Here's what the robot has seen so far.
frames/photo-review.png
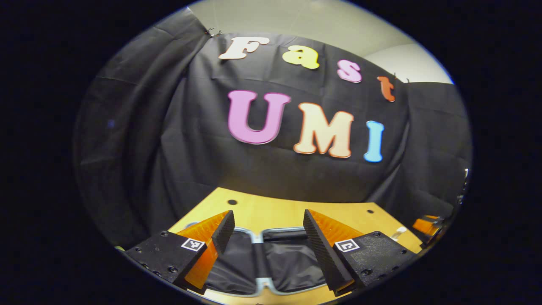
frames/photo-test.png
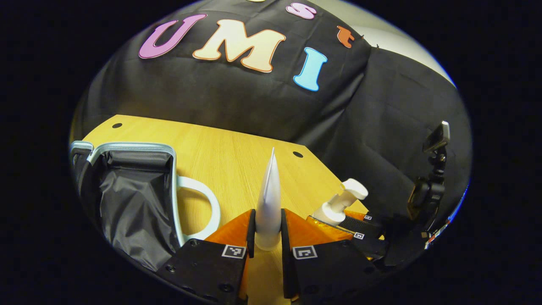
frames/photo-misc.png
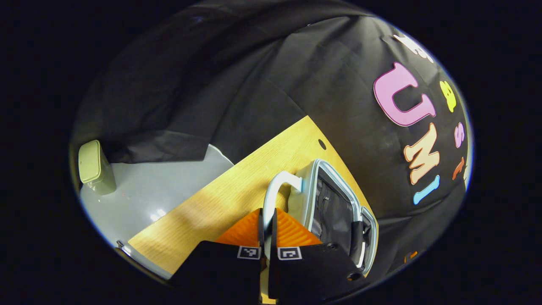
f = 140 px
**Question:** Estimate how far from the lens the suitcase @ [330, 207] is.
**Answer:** 23.7cm

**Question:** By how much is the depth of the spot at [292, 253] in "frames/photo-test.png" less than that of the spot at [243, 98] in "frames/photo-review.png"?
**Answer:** 57.6cm

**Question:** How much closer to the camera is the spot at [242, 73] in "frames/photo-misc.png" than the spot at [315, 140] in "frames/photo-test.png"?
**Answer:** 26.0cm

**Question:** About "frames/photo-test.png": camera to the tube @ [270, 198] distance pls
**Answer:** 10.1cm

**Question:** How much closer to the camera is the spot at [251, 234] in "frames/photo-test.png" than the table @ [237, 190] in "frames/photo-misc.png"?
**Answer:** 8.2cm

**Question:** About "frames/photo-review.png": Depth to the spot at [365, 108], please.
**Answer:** 63.6cm

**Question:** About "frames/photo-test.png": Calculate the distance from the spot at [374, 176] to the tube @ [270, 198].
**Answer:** 85.8cm

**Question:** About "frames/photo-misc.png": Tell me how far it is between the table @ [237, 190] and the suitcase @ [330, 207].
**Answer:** 19.0cm

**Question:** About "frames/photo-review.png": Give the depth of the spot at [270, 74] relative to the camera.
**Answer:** 62.0cm

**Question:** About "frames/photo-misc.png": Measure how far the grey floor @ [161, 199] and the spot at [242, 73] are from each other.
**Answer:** 90.2cm

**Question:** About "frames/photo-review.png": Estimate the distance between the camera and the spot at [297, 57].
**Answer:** 61.1cm

